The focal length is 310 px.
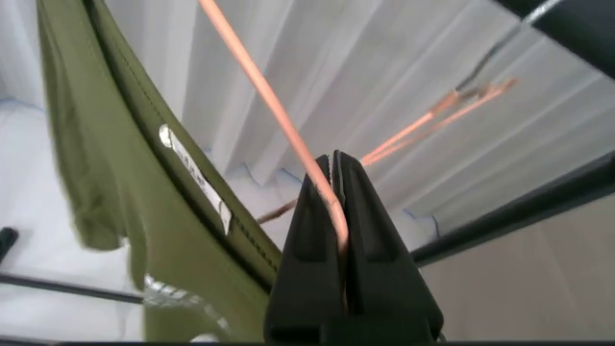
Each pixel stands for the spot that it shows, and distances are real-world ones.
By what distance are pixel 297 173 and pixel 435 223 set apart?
2.800 feet

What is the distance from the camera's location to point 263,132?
106.3 cm

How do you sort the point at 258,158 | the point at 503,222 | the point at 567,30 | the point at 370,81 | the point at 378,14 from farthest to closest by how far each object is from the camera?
the point at 258,158, the point at 370,81, the point at 378,14, the point at 503,222, the point at 567,30

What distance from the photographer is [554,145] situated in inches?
45.20

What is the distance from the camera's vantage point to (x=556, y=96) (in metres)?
0.950

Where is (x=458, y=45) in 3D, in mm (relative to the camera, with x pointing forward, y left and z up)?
(834, -420, 352)

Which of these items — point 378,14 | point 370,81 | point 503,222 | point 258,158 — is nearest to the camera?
point 503,222

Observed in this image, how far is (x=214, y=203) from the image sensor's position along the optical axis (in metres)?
0.135

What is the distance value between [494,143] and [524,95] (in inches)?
9.39

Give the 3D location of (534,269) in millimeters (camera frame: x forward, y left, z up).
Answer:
(1064, -802, -330)

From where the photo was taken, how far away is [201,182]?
137 mm

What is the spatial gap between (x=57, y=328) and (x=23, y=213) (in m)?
0.354

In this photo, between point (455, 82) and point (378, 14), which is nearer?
point (378, 14)

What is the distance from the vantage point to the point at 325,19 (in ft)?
2.468

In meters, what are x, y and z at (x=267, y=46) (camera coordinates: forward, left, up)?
(0.792, 0.095, 0.329)

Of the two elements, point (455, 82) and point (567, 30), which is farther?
point (455, 82)

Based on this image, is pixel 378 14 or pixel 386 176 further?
pixel 386 176

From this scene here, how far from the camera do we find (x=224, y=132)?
108.0 cm

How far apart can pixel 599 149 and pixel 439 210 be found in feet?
2.176

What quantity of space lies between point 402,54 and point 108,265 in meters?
1.066

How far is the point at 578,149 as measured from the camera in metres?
1.148

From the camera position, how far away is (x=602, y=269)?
2.979 feet

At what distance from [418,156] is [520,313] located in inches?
25.71
